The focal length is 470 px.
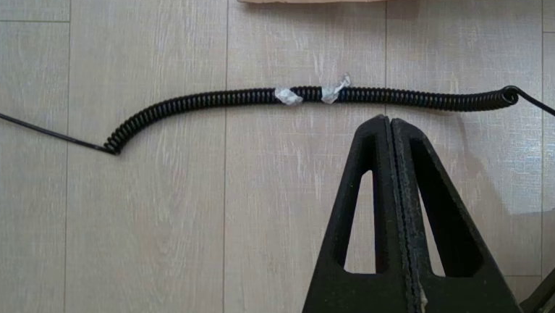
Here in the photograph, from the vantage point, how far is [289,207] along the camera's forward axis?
24.21 inches

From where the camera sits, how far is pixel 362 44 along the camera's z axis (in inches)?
23.65

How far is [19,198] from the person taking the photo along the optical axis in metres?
0.667

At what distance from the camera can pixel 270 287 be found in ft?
2.029

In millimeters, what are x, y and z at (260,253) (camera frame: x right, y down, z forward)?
(-20, 125, 620)

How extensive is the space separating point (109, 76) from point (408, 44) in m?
0.391

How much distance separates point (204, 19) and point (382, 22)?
0.232m

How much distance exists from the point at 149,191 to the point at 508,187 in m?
0.467

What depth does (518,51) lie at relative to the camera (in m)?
0.570

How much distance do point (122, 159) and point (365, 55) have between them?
13.49 inches

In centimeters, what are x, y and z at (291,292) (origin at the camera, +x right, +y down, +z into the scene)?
(2.0, 17.5, 61.4)

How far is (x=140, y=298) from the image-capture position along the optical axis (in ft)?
2.114

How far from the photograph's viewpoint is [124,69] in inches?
25.37

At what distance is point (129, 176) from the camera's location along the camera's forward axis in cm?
64.5

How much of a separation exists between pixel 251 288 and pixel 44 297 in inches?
10.76

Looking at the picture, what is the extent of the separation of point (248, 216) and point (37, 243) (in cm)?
28.1

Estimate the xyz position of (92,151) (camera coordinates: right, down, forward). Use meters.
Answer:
(-0.237, -0.008, 0.651)

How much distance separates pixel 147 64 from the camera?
0.640m
